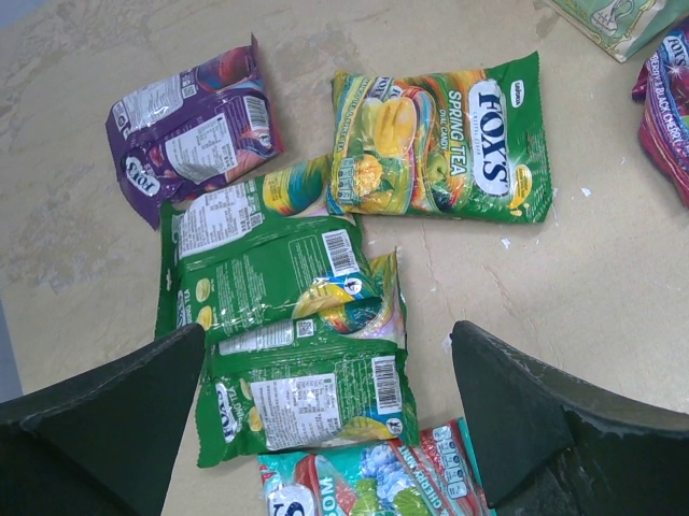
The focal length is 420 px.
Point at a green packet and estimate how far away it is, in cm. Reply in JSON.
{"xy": [436, 144], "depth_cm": 30.5}
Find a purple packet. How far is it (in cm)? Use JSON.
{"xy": [185, 134], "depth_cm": 35.1}
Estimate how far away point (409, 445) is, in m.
0.270
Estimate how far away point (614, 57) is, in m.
0.331
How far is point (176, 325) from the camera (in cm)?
30.5
